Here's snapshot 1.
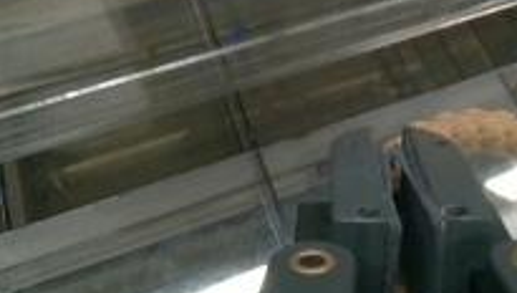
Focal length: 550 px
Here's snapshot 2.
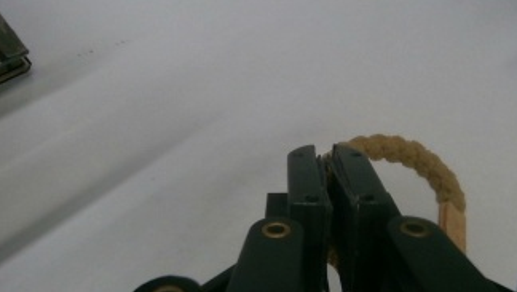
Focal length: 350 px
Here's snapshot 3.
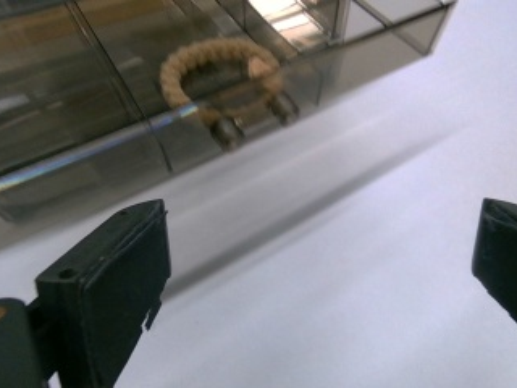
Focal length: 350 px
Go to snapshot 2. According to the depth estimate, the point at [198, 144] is 180 millimetres from the camera.
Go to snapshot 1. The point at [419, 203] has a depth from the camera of 80 millimetres.
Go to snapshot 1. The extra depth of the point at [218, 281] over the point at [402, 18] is 84 millimetres.
